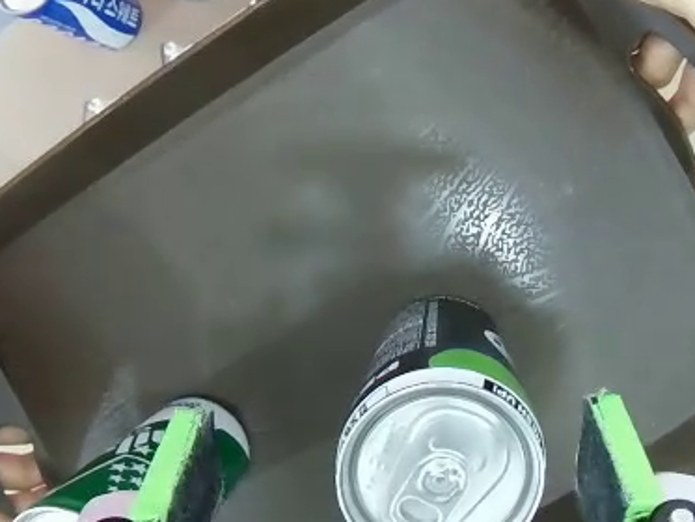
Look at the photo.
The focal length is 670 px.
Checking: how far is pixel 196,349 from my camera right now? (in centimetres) 37.7 centimeters.
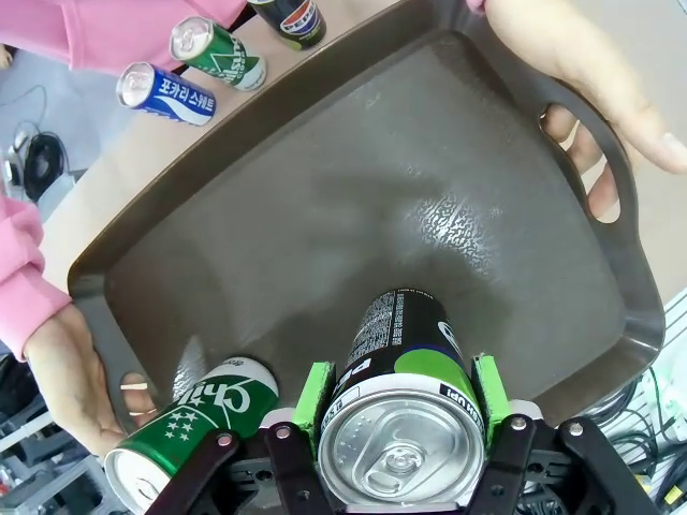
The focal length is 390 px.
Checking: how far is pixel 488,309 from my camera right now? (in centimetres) 30.3 centimeters.
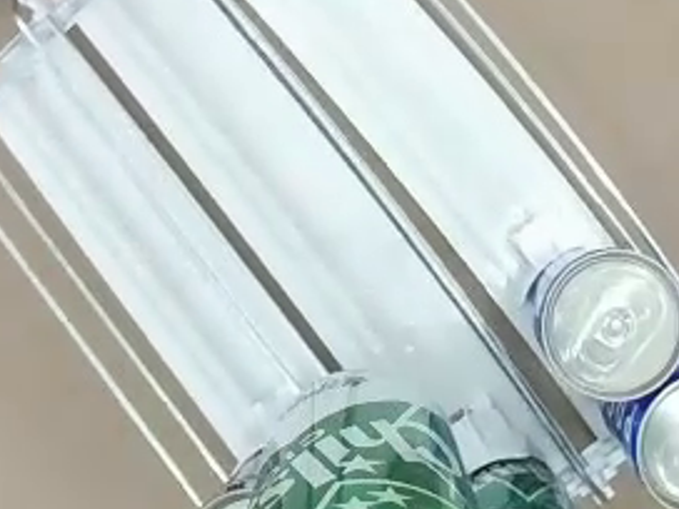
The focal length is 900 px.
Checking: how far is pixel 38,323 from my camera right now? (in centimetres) 48.4 centimeters.
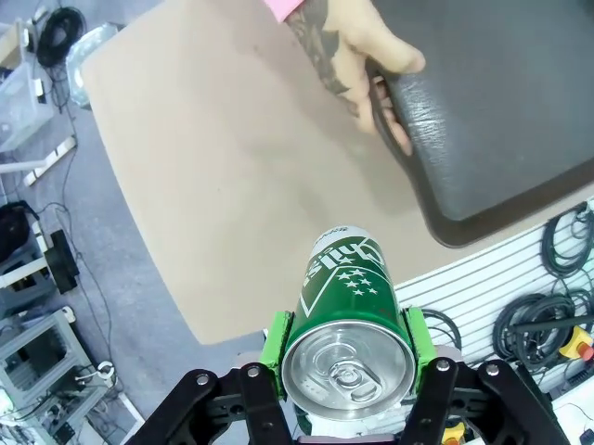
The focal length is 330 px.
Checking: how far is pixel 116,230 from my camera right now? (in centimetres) 153.9 centimeters.
